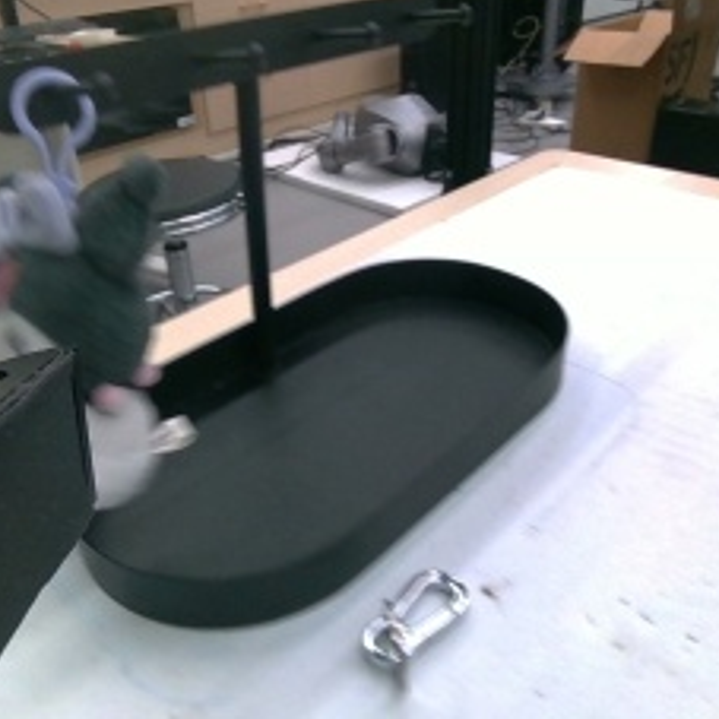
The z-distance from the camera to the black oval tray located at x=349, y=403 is 38.0 centimeters.
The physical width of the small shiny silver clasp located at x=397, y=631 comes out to 1.9 centimeters.
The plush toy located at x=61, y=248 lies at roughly 25.4 centimeters from the camera.
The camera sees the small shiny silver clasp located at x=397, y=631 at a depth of 25.6 centimeters.
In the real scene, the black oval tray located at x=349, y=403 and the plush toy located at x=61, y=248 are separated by 18.0 centimeters, point to point.
